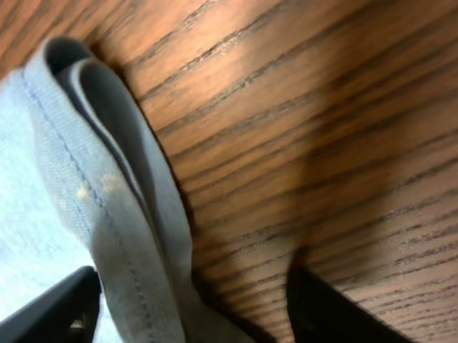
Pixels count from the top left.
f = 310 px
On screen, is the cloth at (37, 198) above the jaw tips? yes
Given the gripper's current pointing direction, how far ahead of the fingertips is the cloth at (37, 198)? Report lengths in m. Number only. 0.019
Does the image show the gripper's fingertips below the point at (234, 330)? no
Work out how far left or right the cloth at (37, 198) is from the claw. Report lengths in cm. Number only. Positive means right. -5.2
